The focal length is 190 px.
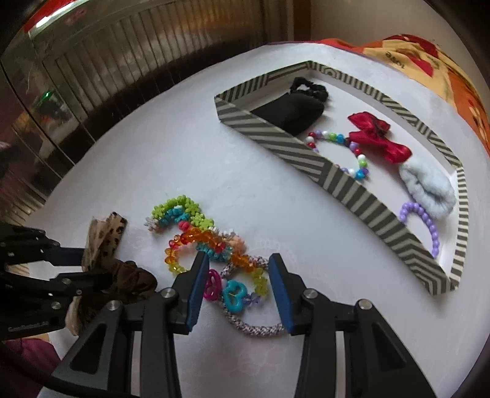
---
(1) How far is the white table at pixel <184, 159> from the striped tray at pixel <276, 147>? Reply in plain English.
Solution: About 9.9cm, straight-line.
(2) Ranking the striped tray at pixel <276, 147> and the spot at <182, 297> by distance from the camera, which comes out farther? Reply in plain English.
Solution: The striped tray at pixel <276, 147> lies farther out.
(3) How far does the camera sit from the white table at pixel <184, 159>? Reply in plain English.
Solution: 19.6cm.
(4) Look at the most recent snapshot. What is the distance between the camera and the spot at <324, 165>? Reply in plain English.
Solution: Somewhere near 13.7cm.
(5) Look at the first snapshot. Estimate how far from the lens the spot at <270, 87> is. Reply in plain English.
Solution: It's 23.3cm away.
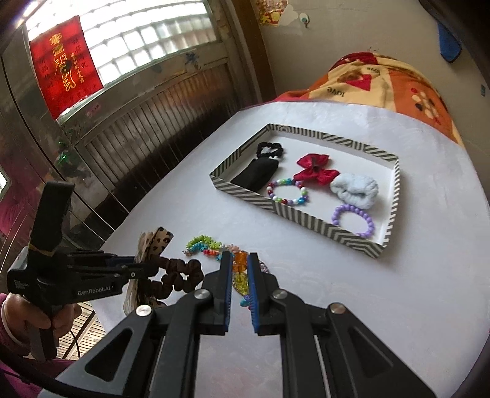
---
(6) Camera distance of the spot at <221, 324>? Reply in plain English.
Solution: About 6.3cm.
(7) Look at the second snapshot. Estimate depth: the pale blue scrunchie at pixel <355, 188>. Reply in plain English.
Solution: Roughly 25.0cm.
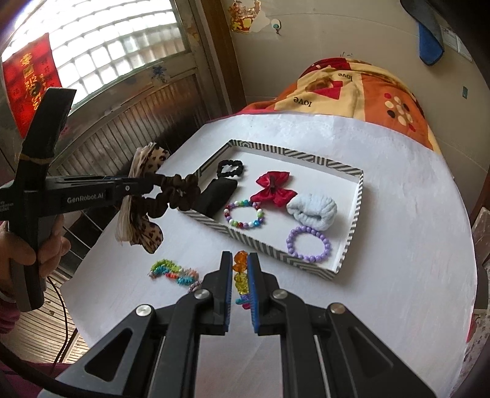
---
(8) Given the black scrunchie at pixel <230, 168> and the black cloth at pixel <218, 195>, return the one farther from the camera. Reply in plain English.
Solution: Looks like the black scrunchie.
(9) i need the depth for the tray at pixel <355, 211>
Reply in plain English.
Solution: Estimated at 27.6cm.
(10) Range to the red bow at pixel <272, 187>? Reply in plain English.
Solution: Depth: 33.8cm.
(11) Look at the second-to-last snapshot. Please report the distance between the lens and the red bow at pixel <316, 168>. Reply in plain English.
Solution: It's about 31.4cm away.
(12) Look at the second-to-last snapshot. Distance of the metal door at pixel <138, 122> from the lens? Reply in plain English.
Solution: Close to 44.9cm.
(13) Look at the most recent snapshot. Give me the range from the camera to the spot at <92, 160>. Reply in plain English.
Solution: 40.6cm or so.
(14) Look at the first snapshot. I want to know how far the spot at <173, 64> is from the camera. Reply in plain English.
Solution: Roughly 34.3cm.
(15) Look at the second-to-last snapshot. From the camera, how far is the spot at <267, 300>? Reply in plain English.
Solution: It's about 7.3cm away.
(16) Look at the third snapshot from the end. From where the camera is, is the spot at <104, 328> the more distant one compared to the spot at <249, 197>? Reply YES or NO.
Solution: NO
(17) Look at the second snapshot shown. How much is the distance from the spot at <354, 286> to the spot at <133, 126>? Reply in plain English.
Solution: Around 61.5cm, point to point.
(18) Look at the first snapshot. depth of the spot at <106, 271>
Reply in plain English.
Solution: It's roughly 11.5cm from the lens.
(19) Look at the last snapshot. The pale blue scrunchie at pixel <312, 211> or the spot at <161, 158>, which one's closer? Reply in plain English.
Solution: The spot at <161, 158> is nearer.
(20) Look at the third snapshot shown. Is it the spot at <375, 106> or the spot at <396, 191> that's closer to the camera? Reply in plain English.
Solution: Should be the spot at <396, 191>.
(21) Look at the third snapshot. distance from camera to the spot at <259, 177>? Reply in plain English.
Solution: Close to 39.1cm.
